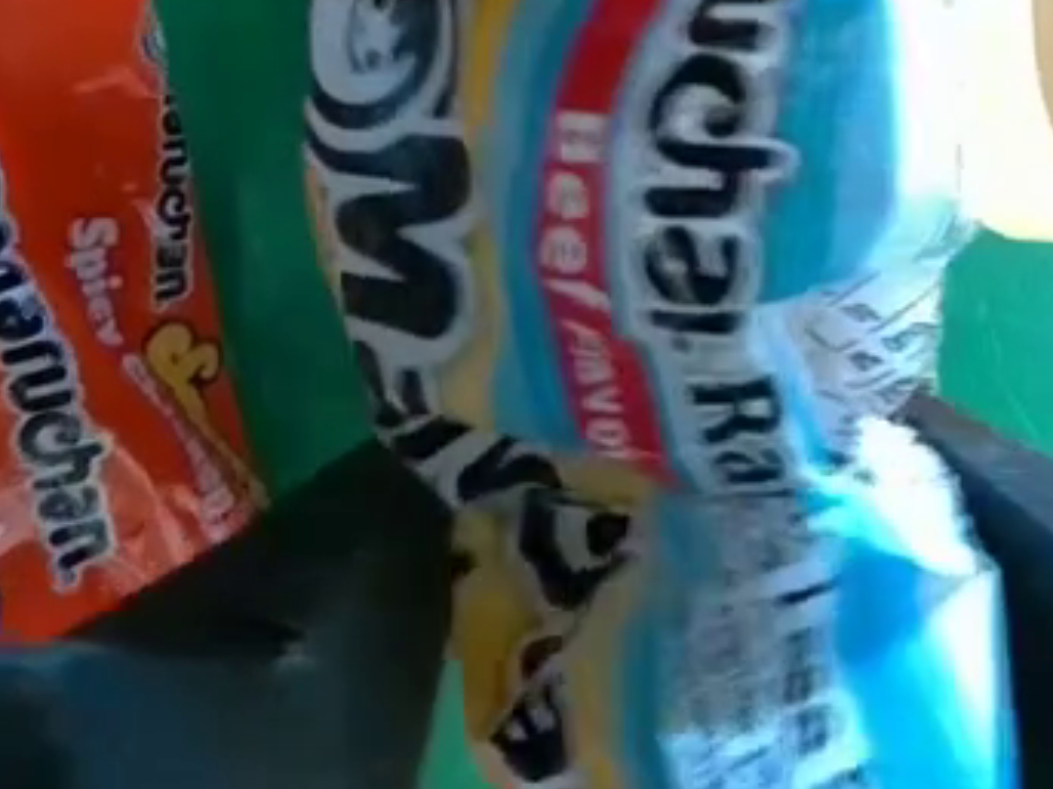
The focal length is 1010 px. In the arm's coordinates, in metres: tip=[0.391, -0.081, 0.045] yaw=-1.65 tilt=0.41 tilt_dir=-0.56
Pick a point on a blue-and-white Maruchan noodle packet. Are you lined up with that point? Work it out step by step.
Blue-and-white Maruchan noodle packet: pixel (643, 188)
Where the gripper would land: (704, 452)
Offset right in the image ≈ -0.017 m
Offset up in the image ≈ 0.024 m
Image right, in the arm's axes = (cos(yaw), sin(yaw)) = (cos(-1.65), sin(-1.65)) = (-0.079, -0.997)
Image up, in the arm's axes = (-sin(yaw), cos(yaw)) = (0.997, -0.079)
Move = offset right × image right + offset up × image up = -0.017 × (-0.079, -0.997) + 0.024 × (0.997, -0.079) = (0.025, 0.015) m
New position = tip + move = (0.391, -0.081) + (0.025, 0.015) = (0.416, -0.066) m
Length of the move = √(0.025² + 0.015²) = 0.029 m
Lined up (within 0.02 m)? 0.029 ≥ 0.02, so no
